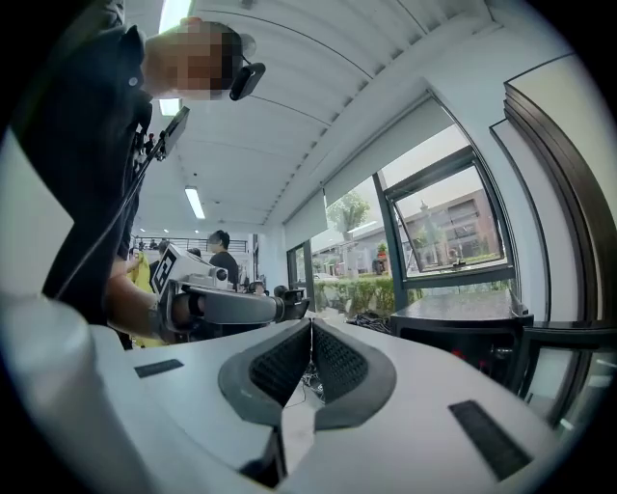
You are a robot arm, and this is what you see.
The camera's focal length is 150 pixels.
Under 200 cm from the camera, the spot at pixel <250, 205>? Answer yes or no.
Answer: no
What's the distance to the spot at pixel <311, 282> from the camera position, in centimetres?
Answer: approximately 248.1 cm
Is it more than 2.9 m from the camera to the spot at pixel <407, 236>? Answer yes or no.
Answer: no
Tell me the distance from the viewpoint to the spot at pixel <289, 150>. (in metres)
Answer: approximately 1.804 m
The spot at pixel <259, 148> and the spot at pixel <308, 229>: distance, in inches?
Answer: approximately 56.5 in
